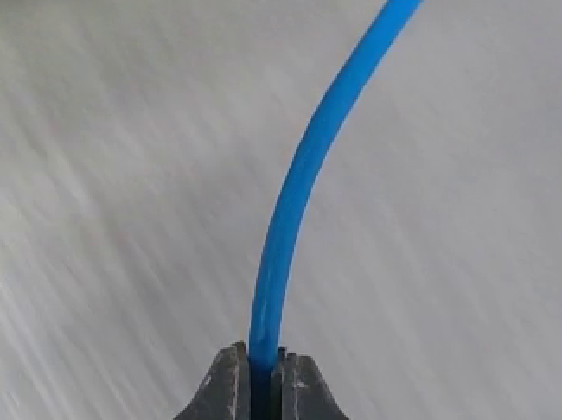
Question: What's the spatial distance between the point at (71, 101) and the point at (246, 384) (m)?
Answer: Looks like 0.235 m.

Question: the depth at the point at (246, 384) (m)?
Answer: Looks like 0.119 m.

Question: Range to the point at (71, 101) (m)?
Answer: The point at (71, 101) sits about 0.320 m away.

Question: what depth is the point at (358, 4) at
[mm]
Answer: It's about 380 mm away.

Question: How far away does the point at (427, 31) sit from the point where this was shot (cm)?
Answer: 39.1 cm, roughly.

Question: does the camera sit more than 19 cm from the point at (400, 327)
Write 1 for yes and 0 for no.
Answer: 1

